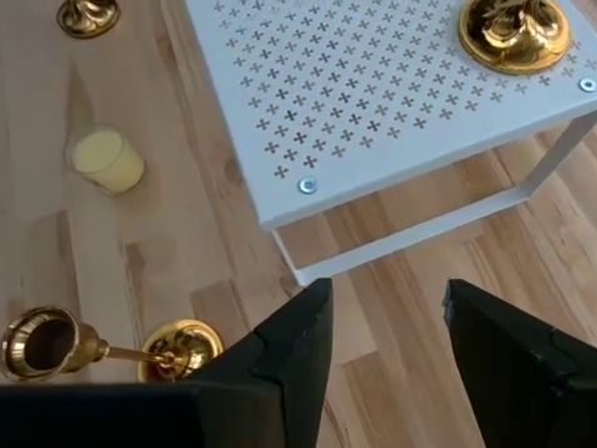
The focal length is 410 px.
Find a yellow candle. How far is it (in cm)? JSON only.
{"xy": [106, 159], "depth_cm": 34.6}
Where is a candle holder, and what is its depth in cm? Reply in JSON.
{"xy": [81, 29], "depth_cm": 44.5}
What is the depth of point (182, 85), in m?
0.427
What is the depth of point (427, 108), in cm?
22.6
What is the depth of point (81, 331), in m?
0.182
